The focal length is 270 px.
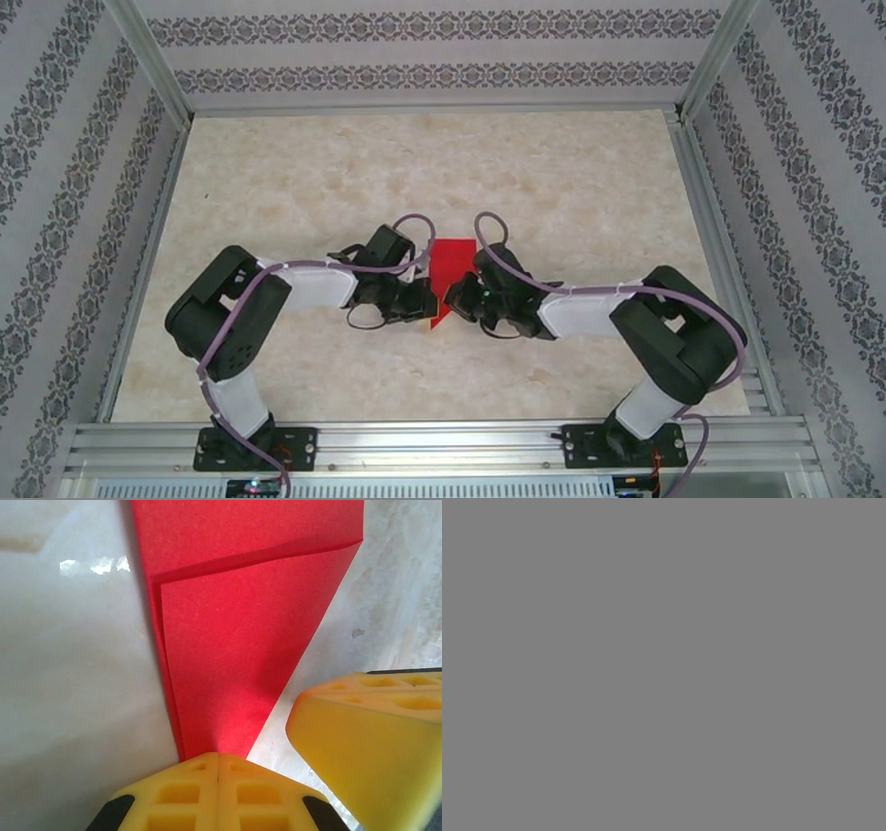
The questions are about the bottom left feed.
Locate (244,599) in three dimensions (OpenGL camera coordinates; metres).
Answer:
(0.008, 0.020, -0.080)

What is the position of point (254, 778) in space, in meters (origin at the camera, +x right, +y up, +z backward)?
(0.010, -0.029, -0.072)

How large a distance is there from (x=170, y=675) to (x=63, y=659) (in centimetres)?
2.6

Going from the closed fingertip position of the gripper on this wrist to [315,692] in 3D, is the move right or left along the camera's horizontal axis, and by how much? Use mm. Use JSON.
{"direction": "right", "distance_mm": 30}

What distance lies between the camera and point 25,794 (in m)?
0.06

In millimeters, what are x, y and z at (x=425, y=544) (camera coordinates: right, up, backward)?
(126, 75, -163)

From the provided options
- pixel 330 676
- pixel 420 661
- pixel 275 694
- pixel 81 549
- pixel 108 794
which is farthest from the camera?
pixel 420 661

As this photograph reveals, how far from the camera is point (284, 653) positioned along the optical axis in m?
0.10

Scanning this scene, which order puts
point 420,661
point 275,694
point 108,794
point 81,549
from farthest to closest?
1. point 420,661
2. point 275,694
3. point 108,794
4. point 81,549

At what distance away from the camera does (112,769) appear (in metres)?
0.07

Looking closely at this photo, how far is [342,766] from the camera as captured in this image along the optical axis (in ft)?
0.23

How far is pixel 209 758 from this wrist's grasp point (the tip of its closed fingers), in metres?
0.01

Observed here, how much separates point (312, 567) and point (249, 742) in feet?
0.23

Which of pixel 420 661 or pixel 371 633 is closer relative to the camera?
pixel 371 633

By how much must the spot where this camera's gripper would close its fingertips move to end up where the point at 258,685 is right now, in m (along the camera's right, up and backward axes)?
(0.014, 0.028, -0.004)

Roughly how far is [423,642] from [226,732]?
218 millimetres

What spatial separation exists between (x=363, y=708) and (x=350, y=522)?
0.08 metres

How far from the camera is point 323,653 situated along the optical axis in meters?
0.12

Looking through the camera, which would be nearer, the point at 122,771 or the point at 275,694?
the point at 122,771

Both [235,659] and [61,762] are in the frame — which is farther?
[235,659]

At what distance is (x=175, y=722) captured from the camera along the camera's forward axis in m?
0.08

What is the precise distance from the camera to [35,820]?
61 millimetres

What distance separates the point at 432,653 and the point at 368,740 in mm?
262

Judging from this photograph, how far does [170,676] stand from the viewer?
7.3cm

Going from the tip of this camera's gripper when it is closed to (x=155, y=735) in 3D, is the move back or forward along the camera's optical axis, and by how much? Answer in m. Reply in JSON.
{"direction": "back", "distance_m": 0.018}

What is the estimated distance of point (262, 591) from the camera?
8.4 cm

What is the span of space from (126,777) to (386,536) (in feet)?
0.50
